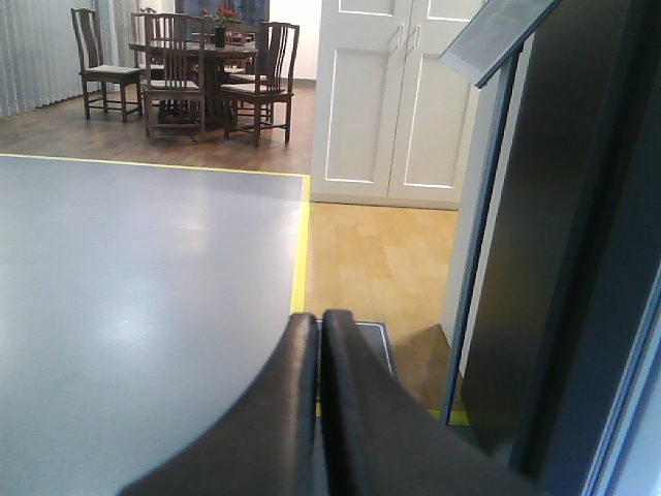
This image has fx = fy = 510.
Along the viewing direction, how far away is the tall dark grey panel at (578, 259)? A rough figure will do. Depth: 0.4 metres.
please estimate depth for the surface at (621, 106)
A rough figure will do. Somewhere near 0.4 metres.
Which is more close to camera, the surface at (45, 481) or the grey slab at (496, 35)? The closer one is the grey slab at (496, 35).
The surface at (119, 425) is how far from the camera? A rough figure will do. 1.4 metres or so.
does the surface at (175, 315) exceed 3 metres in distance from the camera no
